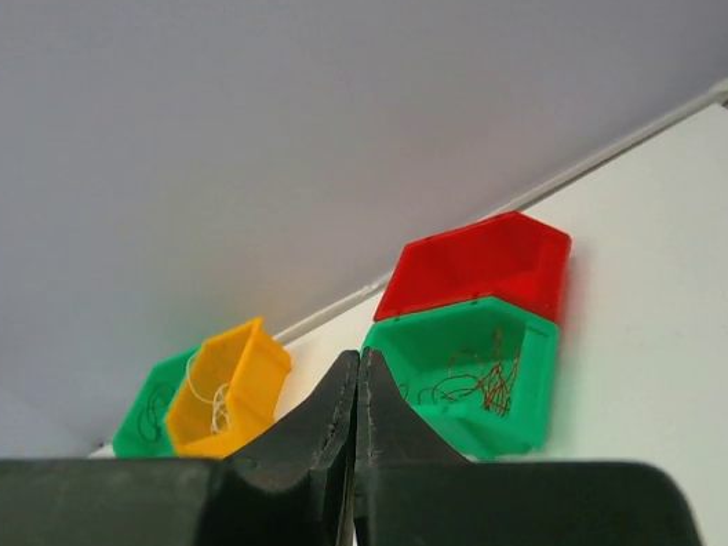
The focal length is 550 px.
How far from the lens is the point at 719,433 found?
354mm

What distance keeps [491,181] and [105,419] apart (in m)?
0.786

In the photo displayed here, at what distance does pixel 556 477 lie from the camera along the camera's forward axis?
0.107 ft

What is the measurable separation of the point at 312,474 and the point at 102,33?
2.248ft

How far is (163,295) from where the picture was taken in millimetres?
823

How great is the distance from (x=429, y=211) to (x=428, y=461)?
0.676m

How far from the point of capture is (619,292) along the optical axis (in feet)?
1.626

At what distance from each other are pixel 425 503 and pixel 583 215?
24.72 inches

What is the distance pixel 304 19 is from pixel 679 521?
0.651 m

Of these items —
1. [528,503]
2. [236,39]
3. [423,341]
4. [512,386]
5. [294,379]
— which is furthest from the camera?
[294,379]

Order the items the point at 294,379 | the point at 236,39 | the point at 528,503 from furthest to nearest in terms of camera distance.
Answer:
the point at 294,379 > the point at 236,39 > the point at 528,503

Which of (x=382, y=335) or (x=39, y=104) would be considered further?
(x=39, y=104)

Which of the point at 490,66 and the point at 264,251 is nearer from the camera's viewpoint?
the point at 490,66

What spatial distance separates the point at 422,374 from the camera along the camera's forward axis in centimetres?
56.2

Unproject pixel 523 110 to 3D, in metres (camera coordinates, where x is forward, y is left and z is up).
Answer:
(0.658, -0.192, 0.195)

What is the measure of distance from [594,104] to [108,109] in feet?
1.917

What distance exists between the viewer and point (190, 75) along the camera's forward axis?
0.641 m

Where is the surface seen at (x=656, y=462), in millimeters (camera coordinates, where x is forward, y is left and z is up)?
(365, -204, -132)

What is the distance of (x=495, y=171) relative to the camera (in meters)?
0.704

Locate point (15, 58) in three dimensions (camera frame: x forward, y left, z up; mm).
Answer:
(633, 394, 243)

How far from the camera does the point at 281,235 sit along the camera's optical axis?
29.93 inches

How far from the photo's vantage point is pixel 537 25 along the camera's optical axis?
1.983ft
